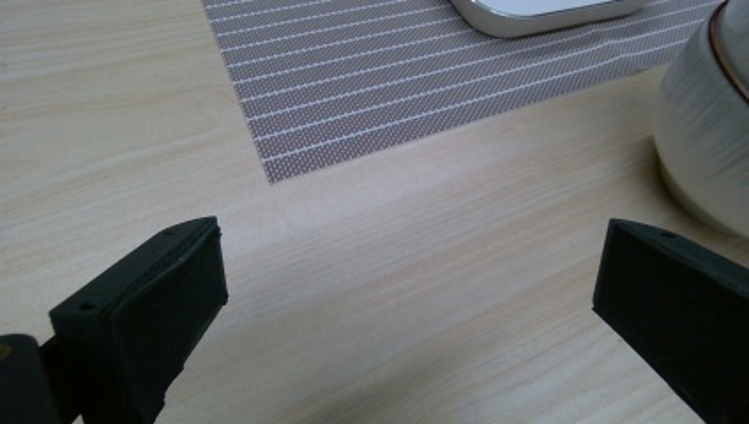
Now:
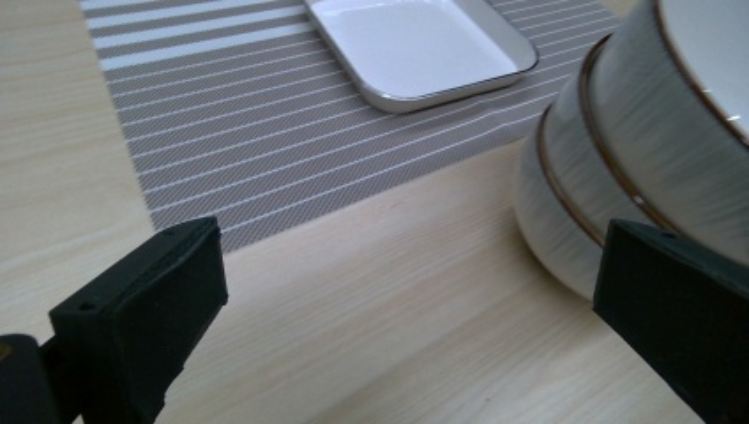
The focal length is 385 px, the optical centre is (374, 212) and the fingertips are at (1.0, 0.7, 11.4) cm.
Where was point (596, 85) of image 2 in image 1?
out of view
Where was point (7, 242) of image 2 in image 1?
[112, 140]
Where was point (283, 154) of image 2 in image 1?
[380, 73]
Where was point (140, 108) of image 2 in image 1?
[234, 20]
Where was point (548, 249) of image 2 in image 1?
[700, 180]
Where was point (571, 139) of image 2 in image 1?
out of view
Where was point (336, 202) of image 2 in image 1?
[440, 123]
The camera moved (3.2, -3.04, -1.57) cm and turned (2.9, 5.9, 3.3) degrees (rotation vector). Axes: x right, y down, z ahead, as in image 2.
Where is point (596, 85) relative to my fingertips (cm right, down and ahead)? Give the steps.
In image 1: out of view, so can't triangulate
Estimated depth ≈ 13.8 cm
Right of the camera = (x − centre x) × depth ÷ focal length = (596 − 374) × 13.8 ÷ 385 = 8.0 cm
Down from the camera = (y − centre y) × depth ÷ focal length = (85 − 212) × 13.8 ÷ 385 = -4.6 cm
From the fingertips = (right, down, depth) − fingertips = (8.0, -4.6, 13.8) − (1.0, 0.7, 11.4) = (7.0, -5.3, 2.4) cm
Between the fingers? no
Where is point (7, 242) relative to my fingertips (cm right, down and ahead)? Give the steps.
In image 1: (112, 140)
Lens distortion: small
Without the rotation = (112, 140) rotated by (-2.9, -5.9, -3.3) degrees = (48, 172)
Parallax in y = 172 − 242 = -70 px
Pixels from centre = 172 − 212 = -40 px
Depth = (focal length × move down − pixels from centre × move ahead) ÷ parallax = (385 × (-3.04) − (-40) × (-1.57)) ÷ (-70) = (-1170.4 − 62.8) ÷ (-70) = -1233.2 ÷ (-70) = 17.6 cm
Right of the camera = (x − centre x) × depth ÷ focal length = (7 − 374) × 17.6 ÷ 385 = -16.8 cm
Down from the camera = (y − centre y) × depth ÷ focal length = (242 − 212) × 17.6 ÷ 385 = 1.4 cm
From the fingertips = (right, down, depth) − fingertips = (-16.8, 1.4, 17.6) − (1.0, 0.7, 11.4) = (-17.8, 0.7, 6.2) cm
Between the fingers? no
